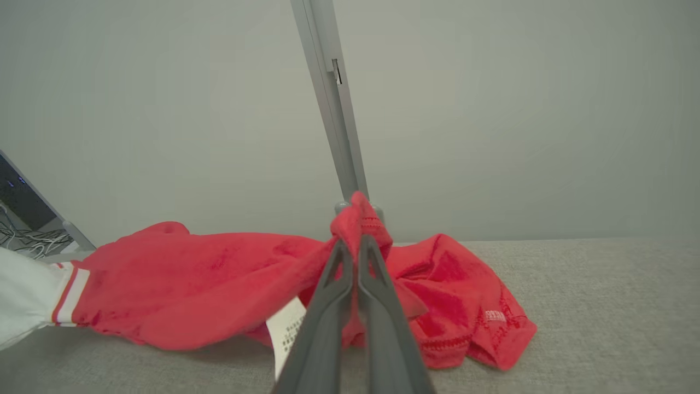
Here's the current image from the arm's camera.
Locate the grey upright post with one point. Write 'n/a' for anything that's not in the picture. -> (328, 103)
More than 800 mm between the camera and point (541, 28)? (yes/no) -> no
